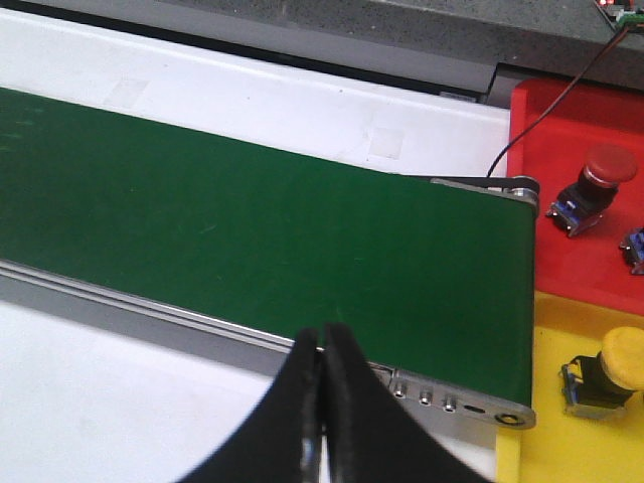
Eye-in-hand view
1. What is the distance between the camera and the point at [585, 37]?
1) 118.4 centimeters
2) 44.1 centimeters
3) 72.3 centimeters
2)
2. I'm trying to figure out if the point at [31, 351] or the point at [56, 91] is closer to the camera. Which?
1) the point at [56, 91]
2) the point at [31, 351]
2)
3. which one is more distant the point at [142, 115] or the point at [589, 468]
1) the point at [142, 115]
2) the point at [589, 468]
1)
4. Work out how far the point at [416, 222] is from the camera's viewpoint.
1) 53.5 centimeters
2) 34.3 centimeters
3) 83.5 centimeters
2)
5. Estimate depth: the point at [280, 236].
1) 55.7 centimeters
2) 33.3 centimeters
2)
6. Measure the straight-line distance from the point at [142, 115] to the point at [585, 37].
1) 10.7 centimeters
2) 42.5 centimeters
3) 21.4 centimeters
2)
